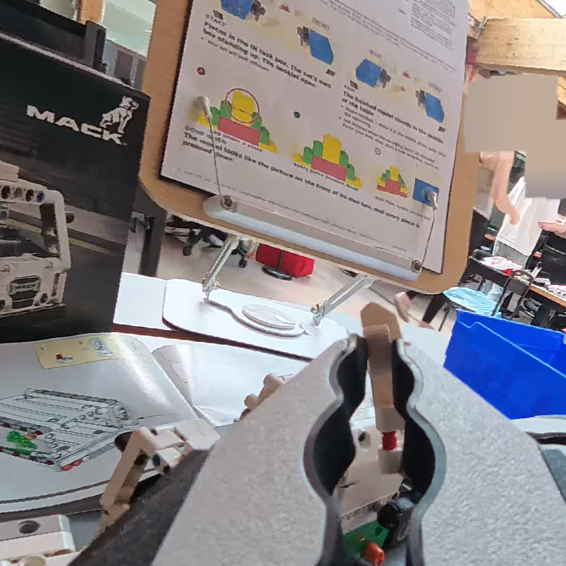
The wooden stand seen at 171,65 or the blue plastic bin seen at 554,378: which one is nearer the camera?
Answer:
blue plastic bin
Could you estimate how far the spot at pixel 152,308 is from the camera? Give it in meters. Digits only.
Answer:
0.579
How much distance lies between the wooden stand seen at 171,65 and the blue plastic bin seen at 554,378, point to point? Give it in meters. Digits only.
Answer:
0.421
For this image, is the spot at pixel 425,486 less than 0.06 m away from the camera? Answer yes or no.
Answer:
no
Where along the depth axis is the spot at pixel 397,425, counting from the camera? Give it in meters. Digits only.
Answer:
0.146
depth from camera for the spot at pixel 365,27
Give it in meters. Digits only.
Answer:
0.596
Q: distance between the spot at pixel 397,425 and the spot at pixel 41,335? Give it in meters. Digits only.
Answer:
0.347
